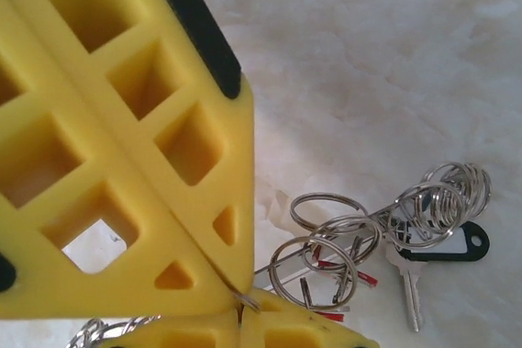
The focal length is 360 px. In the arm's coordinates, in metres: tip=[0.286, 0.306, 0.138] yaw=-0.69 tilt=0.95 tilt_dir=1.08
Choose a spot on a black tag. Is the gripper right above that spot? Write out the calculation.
Black tag: pixel (445, 245)
Going straight down, the gripper lands at: (241, 307)
Gap right in the image: about 0.084 m
Gap up in the image: about 0.042 m
Image right, in the arm's axes = (cos(yaw), sin(yaw)) = (cos(-0.69), sin(-0.69)) = (0.771, -0.637)
Image up, in the arm's axes = (-sin(yaw), cos(yaw)) = (0.637, 0.771)
Move = gap right * image right + gap up * image up = 0.084 * (0.771, -0.637) + 0.042 * (0.637, 0.771) = (0.092, -0.021) m
Goal = tip + move = (0.286, 0.306) + (0.092, -0.021) = (0.378, 0.285) m
Length of the move = sqrt(0.092^2 + (-0.021)^2) = 0.094 m
Lined up (within 0.02 m)? 0.094 >= 0.02, so no
